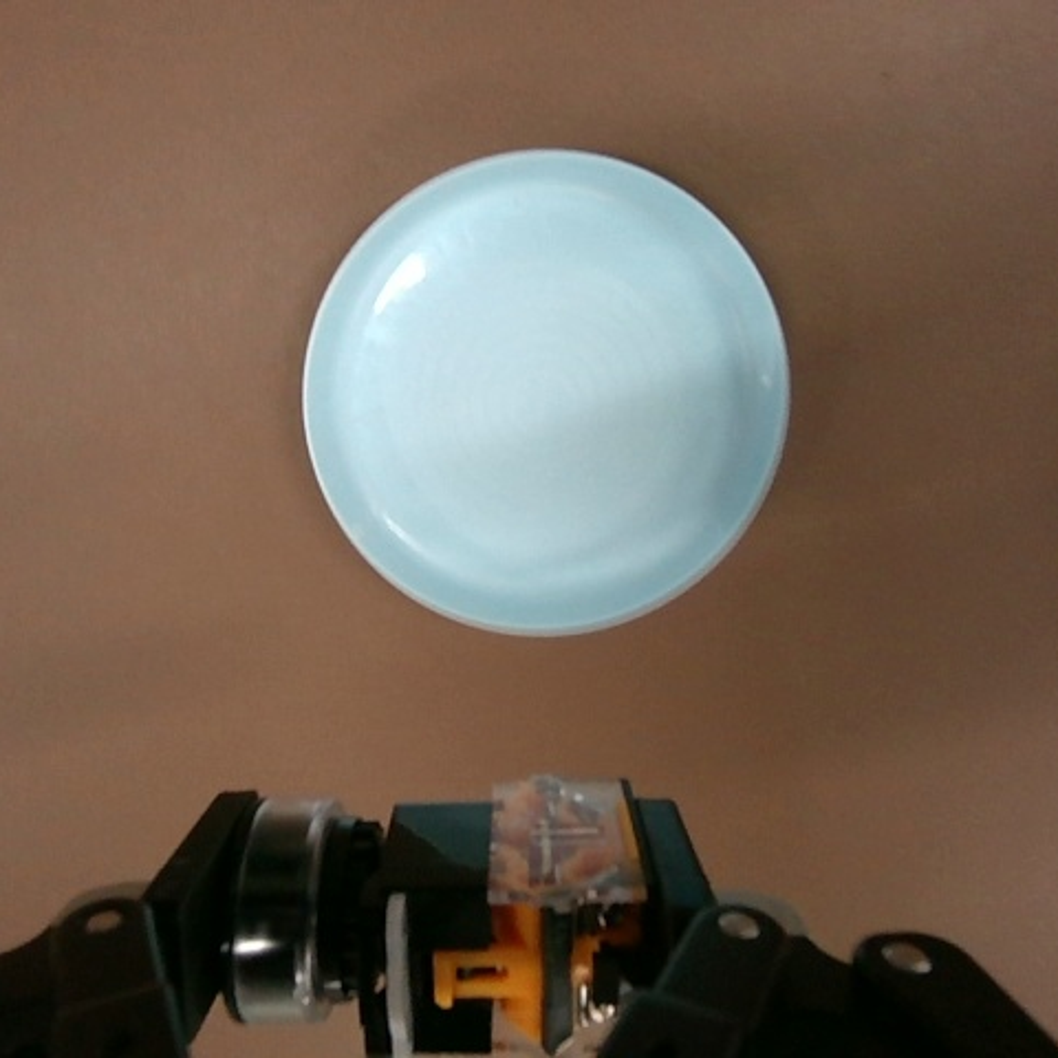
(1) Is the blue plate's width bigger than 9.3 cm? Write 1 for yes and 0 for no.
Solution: 1
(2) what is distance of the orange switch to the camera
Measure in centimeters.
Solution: That's 12.2 cm.
